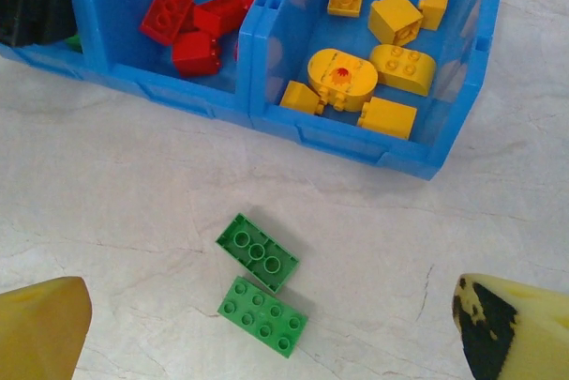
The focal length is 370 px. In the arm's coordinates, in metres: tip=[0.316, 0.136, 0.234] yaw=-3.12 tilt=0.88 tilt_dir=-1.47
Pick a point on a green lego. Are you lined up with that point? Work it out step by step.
Green lego: at (274, 323)
Where the gripper would land if it went straight down: (295, 310)
Gap right in the picture ≈ -0.016 m
Gap up in the picture ≈ -0.009 m
Picture right, in the arm's axes = (cos(yaw), sin(yaw)) = (cos(-3.12), sin(-3.12)) = (-1.000, -0.022)
Picture up, in the arm's axes = (-sin(yaw), cos(yaw)) = (0.022, -1.000)
Move = gap right × picture right + gap up × picture up = -0.016 × (-1.000, -0.022) + (-0.009) × (0.022, -1.000) = (0.016, 0.009) m
New position = tip + move = (0.316, 0.136) + (0.016, 0.009) = (0.332, 0.145) m
Distance to move = √(0.016² + 0.009²) = 0.018 m
Lined up (within 0.02 m)? 0.018 < 0.02, so yes
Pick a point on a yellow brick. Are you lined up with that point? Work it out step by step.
Yellow brick: at (345, 4)
Where the gripper would land if it went straight down: (295, 310)
Gap right in the picture ≈ 0.061 m
Gap up in the picture ≈ 0.286 m
Picture right, in the arm's axes = (cos(yaw), sin(yaw)) = (cos(-3.12), sin(-3.12)) = (-1.000, -0.022)
Picture up, in the arm's axes = (-sin(yaw), cos(yaw)) = (0.022, -1.000)
Move = gap right × picture right + gap up × picture up = 0.061 × (-1.000, -0.022) + 0.286 × (0.022, -1.000) = (-0.055, -0.287) m
New position = tip + move = (0.316, 0.136) + (-0.055, -0.287) = (0.261, -0.151) m
Distance to move = √((-0.055)² + (-0.287)²) = 0.292 m
Lined up (within 0.02 m)? 0.292 ≥ 0.02, so no
